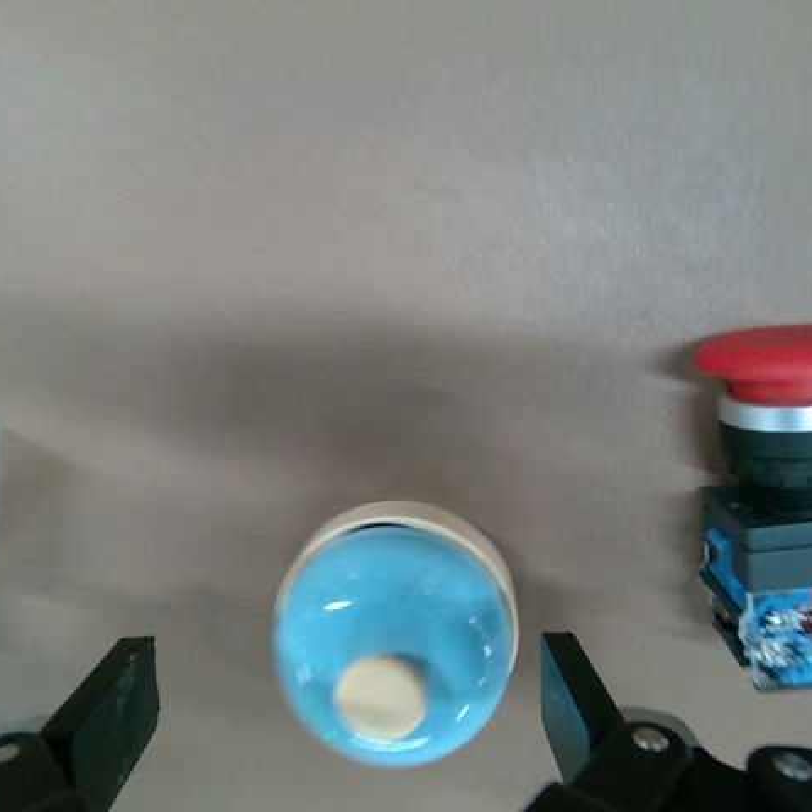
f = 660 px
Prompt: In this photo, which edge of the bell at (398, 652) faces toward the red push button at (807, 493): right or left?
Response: Right.

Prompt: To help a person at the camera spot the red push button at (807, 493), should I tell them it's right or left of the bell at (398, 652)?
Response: Right.

